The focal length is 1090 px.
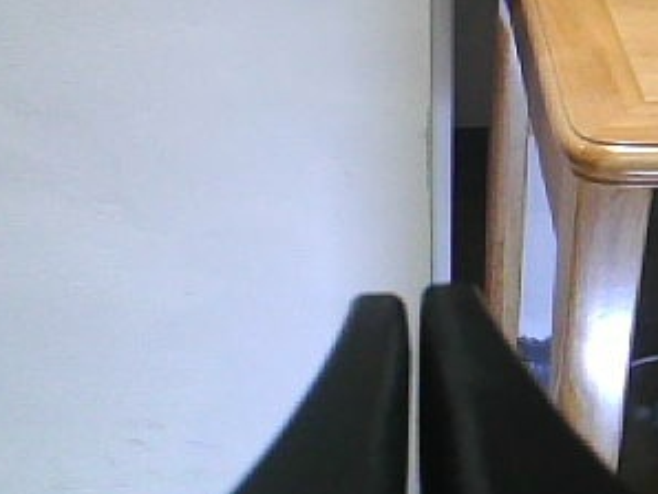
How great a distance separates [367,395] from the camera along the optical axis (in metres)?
0.096

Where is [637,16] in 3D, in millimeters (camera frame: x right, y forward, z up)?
(175, 602, 130)

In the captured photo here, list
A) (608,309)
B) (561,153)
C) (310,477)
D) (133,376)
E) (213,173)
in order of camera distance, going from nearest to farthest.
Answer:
(310,477)
(561,153)
(608,309)
(213,173)
(133,376)

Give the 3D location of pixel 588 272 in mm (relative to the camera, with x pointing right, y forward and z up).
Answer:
(135, 571, -14)

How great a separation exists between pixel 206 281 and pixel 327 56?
0.238 m

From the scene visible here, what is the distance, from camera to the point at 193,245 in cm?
91.6

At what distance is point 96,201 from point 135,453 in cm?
28.4

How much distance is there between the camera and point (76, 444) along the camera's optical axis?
1.063 metres

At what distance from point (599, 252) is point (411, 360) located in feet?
1.546

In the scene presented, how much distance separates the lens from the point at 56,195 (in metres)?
0.891

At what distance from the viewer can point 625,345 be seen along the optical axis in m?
0.599

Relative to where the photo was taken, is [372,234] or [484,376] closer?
[484,376]

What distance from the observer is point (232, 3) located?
777 mm

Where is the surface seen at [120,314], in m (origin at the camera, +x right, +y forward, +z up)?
(-0.176, 0.964, -0.055)

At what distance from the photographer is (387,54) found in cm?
79.6

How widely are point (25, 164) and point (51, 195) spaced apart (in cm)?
3.3

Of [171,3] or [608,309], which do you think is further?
[171,3]

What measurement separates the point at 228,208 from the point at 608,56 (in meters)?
0.401

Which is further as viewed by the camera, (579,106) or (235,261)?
(235,261)

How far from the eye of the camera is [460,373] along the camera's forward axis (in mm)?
99

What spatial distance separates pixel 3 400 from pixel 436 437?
0.984 metres

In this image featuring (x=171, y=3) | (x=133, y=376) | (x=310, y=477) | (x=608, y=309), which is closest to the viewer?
(x=310, y=477)

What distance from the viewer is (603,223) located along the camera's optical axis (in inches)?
21.58
